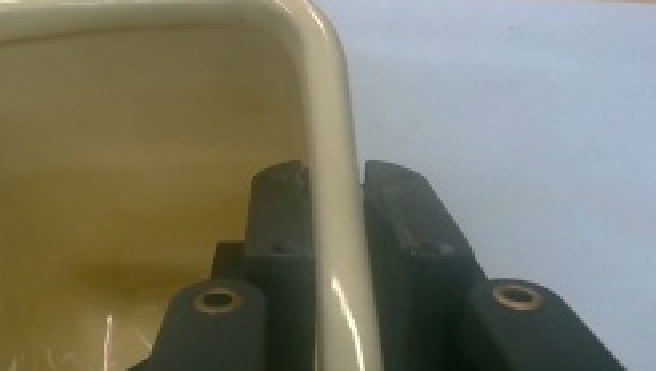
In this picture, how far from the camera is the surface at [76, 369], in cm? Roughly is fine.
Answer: Around 15 cm.
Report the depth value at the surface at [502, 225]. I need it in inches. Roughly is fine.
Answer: Around 7 in.
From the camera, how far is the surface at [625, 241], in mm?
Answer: Around 181 mm.
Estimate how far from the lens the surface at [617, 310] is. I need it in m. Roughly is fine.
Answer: Around 0.17 m.
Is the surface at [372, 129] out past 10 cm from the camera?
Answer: Yes.
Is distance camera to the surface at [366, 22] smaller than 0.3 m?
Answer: Yes.
